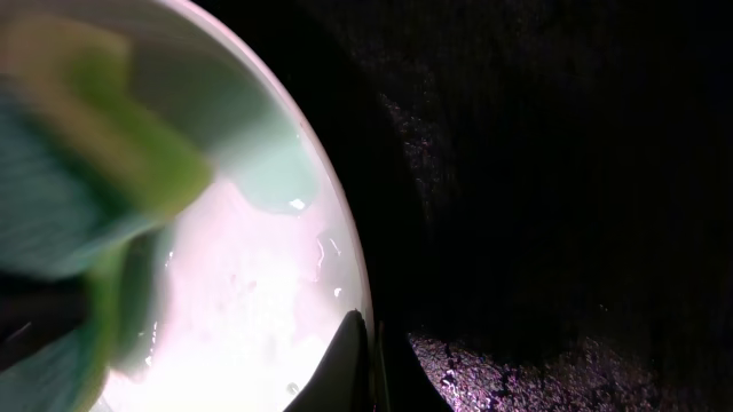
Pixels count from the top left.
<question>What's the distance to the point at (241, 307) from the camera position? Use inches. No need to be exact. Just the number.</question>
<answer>4</answer>
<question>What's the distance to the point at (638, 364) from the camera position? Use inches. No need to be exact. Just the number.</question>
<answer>3</answer>
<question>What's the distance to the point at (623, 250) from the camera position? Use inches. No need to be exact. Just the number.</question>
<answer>3</answer>
